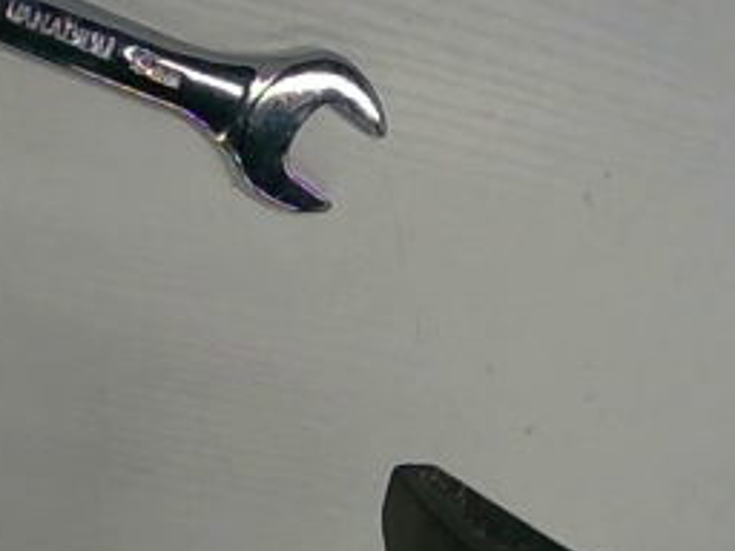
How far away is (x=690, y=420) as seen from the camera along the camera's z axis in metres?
0.35

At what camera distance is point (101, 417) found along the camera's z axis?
271 millimetres

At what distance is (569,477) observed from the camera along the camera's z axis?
0.34 meters

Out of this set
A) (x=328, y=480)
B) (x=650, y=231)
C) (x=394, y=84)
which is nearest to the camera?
(x=394, y=84)

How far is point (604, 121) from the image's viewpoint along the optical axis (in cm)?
31.0

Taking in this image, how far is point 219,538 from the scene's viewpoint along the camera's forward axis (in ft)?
0.97

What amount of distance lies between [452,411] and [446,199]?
60mm

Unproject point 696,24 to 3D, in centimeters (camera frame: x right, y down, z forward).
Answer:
(8.3, -6.4, 31.4)

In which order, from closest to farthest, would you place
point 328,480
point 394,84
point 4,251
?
point 4,251 < point 394,84 < point 328,480

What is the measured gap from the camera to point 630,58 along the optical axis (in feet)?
1.01

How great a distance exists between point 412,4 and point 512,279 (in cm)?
7.9

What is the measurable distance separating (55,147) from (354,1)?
0.08m

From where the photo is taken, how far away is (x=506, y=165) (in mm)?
301

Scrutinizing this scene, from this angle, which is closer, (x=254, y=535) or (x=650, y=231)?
(x=254, y=535)

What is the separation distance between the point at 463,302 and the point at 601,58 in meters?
0.07

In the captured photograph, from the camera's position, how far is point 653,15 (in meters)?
0.31

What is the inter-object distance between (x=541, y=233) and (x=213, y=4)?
0.11 metres

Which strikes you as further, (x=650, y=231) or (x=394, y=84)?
(x=650, y=231)

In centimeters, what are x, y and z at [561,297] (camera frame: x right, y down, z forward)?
(5.1, 0.6, 32.1)

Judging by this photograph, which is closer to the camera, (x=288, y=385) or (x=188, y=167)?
(x=188, y=167)

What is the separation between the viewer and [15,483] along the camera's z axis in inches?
10.44

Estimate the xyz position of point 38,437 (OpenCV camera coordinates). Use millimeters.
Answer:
(-80, 40, 265)

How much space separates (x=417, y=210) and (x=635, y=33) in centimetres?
7.2
